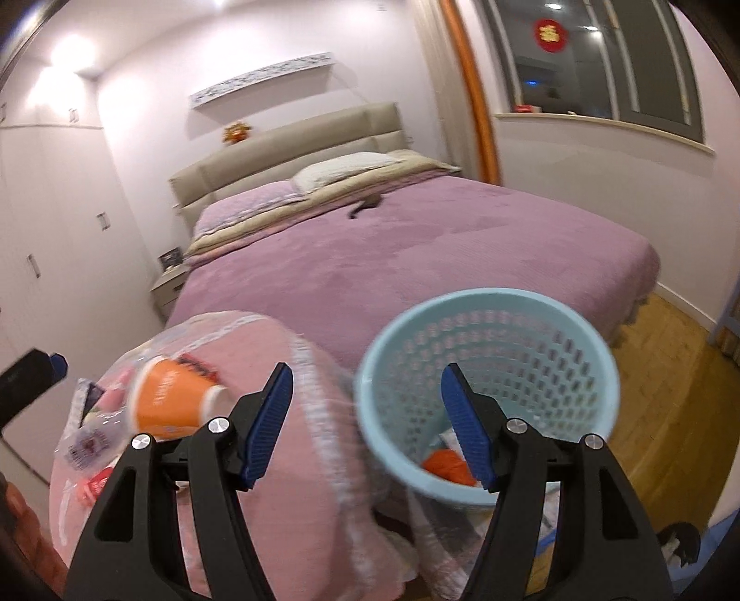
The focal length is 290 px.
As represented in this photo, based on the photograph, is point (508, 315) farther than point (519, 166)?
No

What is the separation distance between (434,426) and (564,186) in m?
1.83

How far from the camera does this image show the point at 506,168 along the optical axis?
1885 mm

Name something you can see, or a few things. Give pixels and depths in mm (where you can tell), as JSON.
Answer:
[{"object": "light blue mesh basket", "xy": [490, 379]}, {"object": "purple cover", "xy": [416, 245], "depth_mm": 912}]

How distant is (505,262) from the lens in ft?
2.32

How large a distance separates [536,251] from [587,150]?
1.19m

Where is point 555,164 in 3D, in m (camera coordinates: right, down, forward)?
(1.222, -0.899, 1.437)

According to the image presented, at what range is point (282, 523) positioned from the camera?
6.19 inches

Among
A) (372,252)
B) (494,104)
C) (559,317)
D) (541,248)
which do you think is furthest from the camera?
(494,104)

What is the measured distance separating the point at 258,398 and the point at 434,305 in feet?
0.97

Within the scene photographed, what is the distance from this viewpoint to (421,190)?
1.49 meters

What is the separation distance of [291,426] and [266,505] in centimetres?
7.9

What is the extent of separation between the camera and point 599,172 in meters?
1.14

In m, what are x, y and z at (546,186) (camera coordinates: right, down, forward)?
(1.223, -0.794, 1.593)

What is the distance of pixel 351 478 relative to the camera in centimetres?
20.0

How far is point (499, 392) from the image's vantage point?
0.41m

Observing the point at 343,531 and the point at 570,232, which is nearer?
the point at 343,531

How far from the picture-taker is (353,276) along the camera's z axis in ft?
2.74
